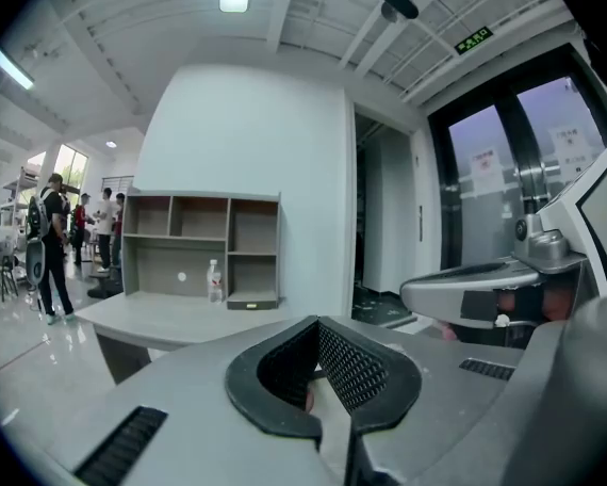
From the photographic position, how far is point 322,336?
98mm

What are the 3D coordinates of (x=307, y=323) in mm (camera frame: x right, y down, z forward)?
(2, 52, 99)

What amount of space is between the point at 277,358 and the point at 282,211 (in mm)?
903

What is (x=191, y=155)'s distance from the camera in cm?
77.4

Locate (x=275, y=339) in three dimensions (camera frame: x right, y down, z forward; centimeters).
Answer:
(-1.5, 5.1, 7.7)

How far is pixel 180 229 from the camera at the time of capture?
2.532 ft

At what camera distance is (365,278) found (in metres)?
2.22

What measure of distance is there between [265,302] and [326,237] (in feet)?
1.74

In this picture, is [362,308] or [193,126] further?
[362,308]

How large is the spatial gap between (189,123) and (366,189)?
2147mm

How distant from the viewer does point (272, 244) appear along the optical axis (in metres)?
0.91

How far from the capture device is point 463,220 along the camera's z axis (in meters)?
1.15

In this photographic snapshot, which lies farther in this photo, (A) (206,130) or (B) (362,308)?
(B) (362,308)

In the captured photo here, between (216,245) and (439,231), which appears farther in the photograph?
(439,231)

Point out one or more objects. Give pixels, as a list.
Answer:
- desk (171, 320)

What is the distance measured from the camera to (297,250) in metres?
0.96

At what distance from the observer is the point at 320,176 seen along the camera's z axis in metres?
0.98

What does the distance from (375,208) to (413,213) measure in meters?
0.56
